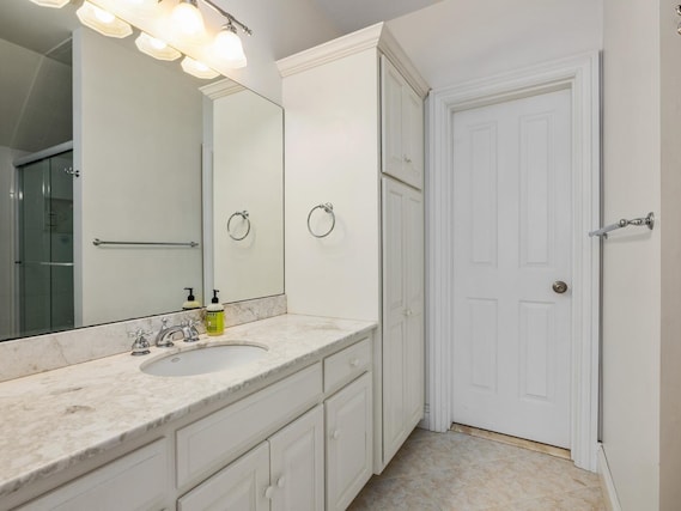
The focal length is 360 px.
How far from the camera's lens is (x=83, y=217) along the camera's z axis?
3.69 feet

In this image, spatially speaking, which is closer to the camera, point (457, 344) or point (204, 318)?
point (204, 318)

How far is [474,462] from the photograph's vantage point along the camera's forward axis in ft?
6.65

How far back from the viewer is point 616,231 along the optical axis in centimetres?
156

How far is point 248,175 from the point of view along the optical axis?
1.77 m

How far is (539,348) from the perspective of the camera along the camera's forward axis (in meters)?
2.21

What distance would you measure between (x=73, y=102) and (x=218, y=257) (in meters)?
0.75

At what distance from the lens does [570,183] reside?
6.89 ft

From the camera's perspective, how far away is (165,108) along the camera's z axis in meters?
1.40

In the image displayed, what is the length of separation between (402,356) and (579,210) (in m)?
1.25

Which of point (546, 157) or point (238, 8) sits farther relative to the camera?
point (546, 157)

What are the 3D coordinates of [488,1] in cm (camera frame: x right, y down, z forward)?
(89, -153, 222)

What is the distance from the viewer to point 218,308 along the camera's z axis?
1.43 m

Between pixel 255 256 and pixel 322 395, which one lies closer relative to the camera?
pixel 322 395

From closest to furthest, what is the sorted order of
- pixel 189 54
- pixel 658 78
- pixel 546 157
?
1. pixel 658 78
2. pixel 189 54
3. pixel 546 157

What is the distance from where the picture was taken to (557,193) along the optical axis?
7.03 ft

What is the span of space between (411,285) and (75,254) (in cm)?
158

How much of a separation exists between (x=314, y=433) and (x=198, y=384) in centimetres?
53

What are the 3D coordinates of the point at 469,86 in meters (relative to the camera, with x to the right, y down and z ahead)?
(0.80, -1.04, 2.27)

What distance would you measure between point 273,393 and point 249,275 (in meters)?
0.79

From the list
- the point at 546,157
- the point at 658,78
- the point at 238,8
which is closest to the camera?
the point at 658,78

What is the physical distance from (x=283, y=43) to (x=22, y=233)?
1.62m

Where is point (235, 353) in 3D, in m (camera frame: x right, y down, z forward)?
(-0.40, 0.37, 1.35)
